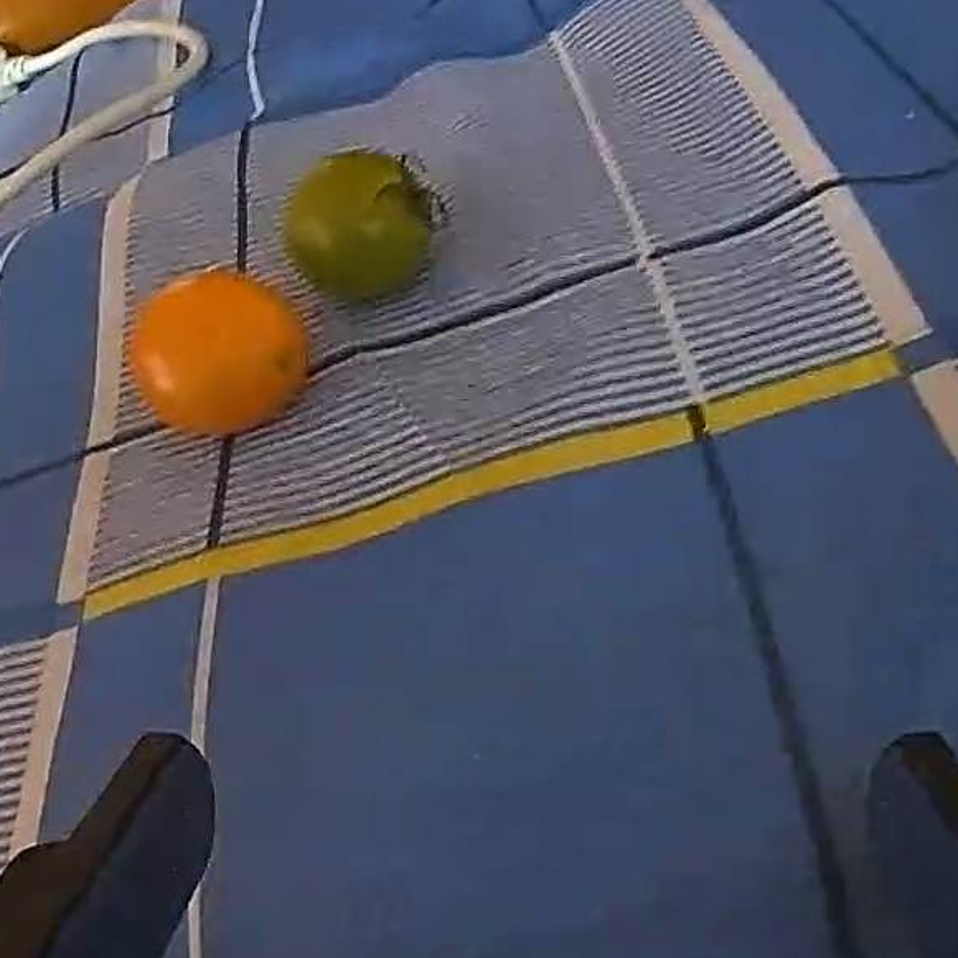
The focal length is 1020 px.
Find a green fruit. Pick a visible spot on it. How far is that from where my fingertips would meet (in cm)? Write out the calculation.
Where the fingertips would meet: pixel (548, 740), depth ≈ 12.9 cm
Green fruit: pixel (363, 215), depth ≈ 20.7 cm
Ahead = object depth - fingertip depth = 20.7 - 12.9 = 7.8 cm
Right of the fingertips ≈ -3.8 cm
Down from the fingertips ≈ -8.8 cm
Straight-line distance = √(ahead² + right² + down²) = √(7.8² + (-3.8)² + (-8.8)²) = 12.4 cm
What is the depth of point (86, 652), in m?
0.182
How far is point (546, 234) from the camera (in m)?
0.219
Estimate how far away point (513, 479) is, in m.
0.178
